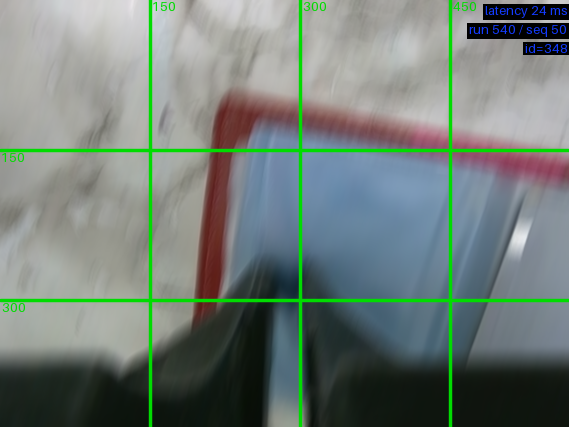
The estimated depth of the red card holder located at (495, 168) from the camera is 13.6 cm.
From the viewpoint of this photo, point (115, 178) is 16.2 cm away.
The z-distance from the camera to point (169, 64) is 14.7 cm.
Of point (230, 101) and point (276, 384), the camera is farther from point (276, 384).
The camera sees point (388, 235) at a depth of 14.5 cm.
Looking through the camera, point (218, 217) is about 15.7 cm away.
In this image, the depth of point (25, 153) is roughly 16.5 cm.
